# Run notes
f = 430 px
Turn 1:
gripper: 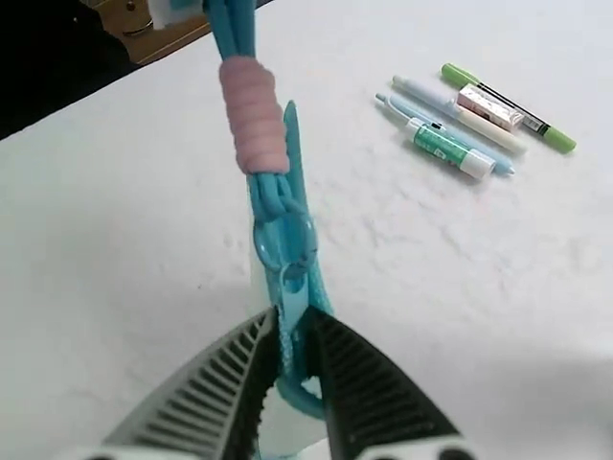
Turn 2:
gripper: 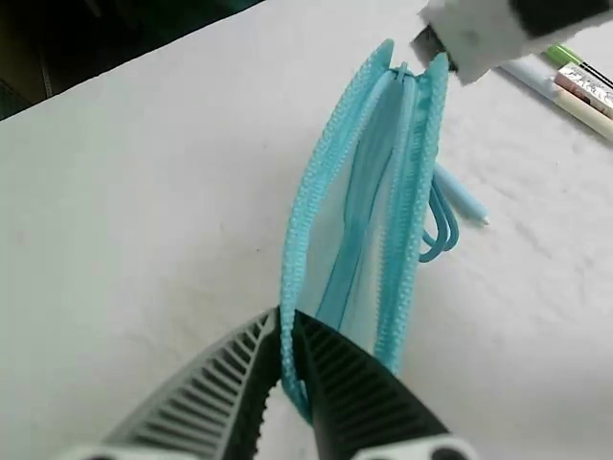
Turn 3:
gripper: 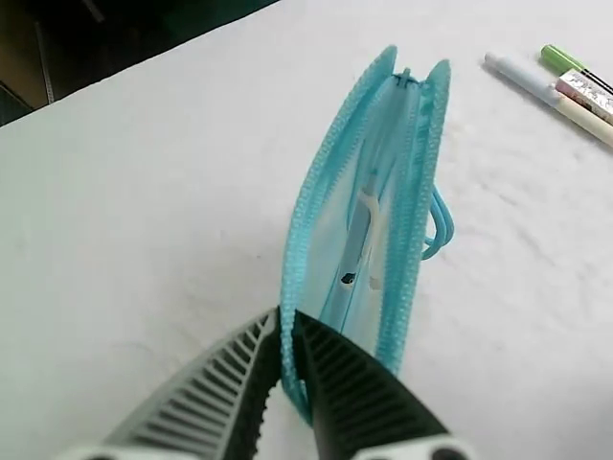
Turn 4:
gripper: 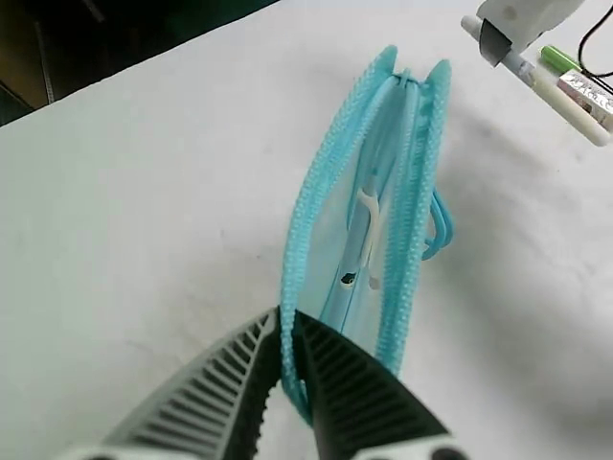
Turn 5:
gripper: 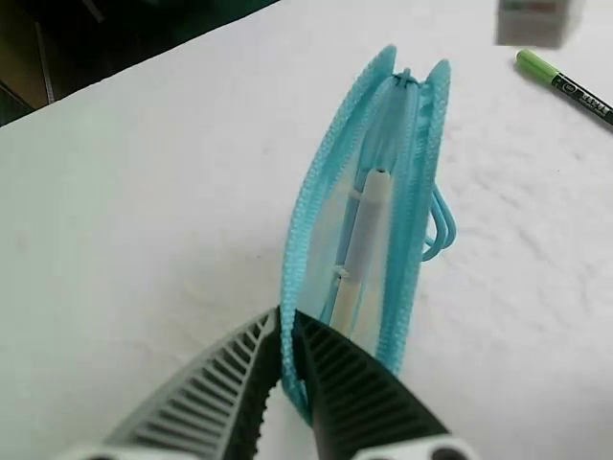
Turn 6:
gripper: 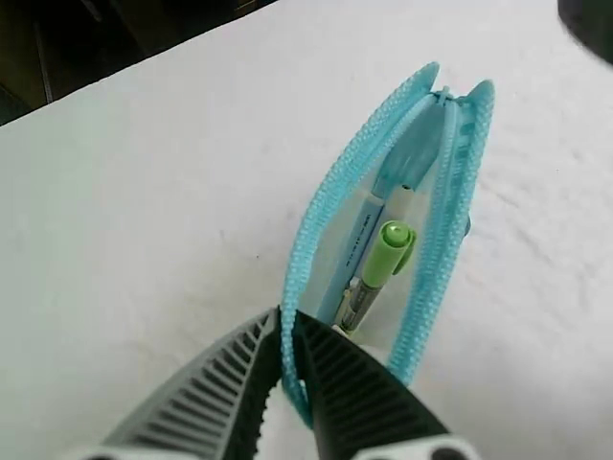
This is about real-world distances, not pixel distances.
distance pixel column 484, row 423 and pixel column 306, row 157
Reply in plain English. I'd say 207 mm.
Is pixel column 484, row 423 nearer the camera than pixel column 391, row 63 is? yep
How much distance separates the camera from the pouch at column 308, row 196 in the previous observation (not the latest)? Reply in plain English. It's about 128 mm away.
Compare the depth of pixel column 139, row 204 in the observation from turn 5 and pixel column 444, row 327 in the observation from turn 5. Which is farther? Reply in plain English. pixel column 139, row 204 in the observation from turn 5
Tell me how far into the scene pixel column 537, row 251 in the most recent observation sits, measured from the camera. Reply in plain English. Estimated at 282 mm.
